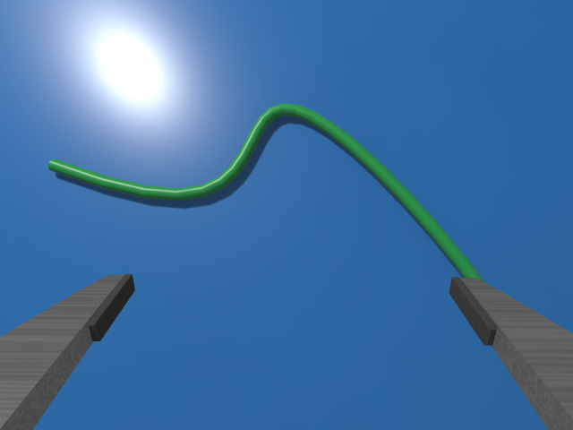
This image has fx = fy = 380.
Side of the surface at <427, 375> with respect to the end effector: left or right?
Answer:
right
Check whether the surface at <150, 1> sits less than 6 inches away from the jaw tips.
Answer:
no
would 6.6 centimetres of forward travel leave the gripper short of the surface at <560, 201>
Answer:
yes
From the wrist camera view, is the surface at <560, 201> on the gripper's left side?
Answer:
no
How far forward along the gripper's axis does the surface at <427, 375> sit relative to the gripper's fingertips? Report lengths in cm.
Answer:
4.9
